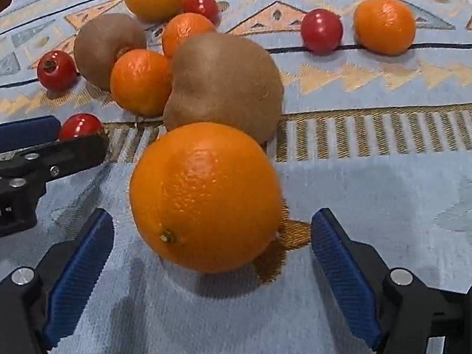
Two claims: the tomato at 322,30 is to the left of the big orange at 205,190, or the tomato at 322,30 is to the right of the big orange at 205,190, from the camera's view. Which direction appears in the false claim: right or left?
Left.

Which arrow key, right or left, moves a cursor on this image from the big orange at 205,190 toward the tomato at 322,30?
Right.

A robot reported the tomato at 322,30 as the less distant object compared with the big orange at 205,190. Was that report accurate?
No.

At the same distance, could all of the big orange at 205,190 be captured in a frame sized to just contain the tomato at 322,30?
No.

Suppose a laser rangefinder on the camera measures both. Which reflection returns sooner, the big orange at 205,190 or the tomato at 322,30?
The big orange.

